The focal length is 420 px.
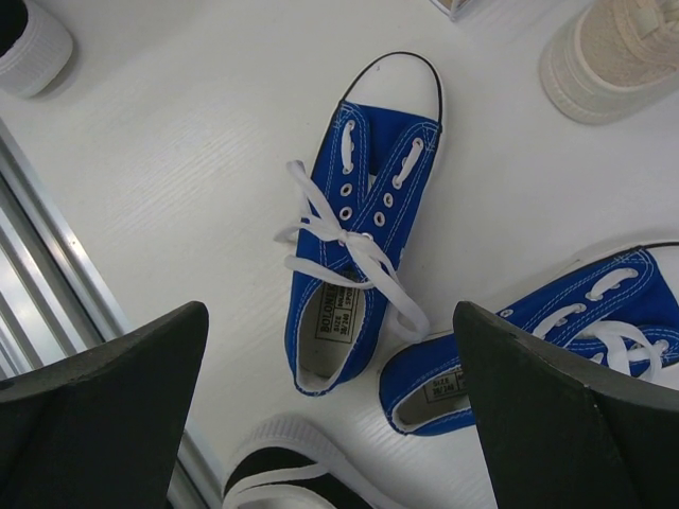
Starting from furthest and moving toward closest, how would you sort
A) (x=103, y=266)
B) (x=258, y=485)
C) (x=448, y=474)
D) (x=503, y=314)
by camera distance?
(x=103, y=266) → (x=448, y=474) → (x=503, y=314) → (x=258, y=485)

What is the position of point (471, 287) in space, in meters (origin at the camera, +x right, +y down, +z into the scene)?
(0.101, 0.023, 0.316)

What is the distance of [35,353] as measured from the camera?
1.129ft

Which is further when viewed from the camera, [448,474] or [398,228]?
[448,474]

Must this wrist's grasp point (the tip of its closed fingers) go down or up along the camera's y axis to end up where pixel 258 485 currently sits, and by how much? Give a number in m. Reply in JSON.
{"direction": "down", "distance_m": 0.114}

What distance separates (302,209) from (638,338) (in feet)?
0.754

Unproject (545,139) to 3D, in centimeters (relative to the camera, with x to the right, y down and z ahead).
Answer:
(16.1, -9.3, 32.2)

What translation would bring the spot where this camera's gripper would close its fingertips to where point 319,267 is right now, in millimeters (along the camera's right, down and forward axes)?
(-9, -14, 115)

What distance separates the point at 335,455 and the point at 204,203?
221 millimetres

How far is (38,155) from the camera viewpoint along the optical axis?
0.363 meters

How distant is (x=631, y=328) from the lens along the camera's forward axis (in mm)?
247

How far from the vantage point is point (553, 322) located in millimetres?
247

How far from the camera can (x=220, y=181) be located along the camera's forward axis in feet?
1.128

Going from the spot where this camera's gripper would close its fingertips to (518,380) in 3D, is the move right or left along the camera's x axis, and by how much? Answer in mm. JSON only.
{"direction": "right", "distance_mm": 47}

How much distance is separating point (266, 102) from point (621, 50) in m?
0.254

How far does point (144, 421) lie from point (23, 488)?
0.037 meters

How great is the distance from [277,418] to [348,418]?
5.4 cm

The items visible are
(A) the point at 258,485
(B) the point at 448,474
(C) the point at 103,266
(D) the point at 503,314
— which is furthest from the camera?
(C) the point at 103,266

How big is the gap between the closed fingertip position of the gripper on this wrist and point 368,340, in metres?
0.126

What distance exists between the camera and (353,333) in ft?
0.983

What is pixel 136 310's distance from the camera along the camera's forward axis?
340 millimetres

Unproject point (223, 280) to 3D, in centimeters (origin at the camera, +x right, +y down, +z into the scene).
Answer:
(-9.4, 1.8, 33.5)

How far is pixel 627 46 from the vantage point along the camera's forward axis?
255mm

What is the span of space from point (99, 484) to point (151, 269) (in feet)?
0.929

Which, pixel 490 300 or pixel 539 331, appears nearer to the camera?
pixel 539 331

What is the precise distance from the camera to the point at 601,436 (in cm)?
6.9

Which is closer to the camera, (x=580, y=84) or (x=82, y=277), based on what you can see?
(x=580, y=84)
